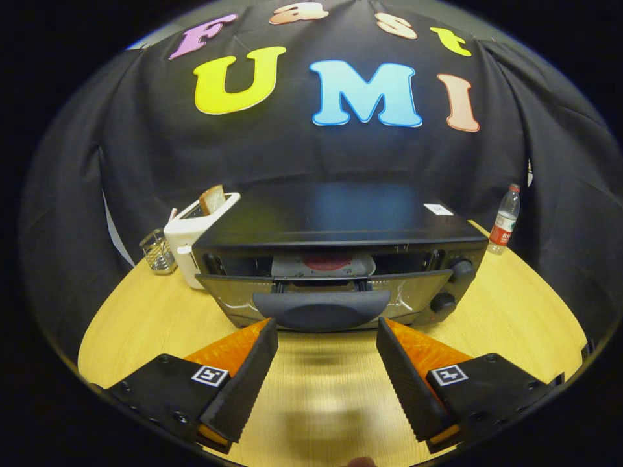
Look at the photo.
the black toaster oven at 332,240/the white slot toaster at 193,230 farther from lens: The white slot toaster.
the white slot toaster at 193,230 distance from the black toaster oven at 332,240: 23 centimeters.
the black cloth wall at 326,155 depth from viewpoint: 62 centimeters.
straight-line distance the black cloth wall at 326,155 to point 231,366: 65 centimeters.
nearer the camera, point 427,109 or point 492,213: Point 427,109.
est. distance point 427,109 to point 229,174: 72 centimeters.
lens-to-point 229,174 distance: 64 centimeters.
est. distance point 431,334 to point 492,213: 76 centimeters.
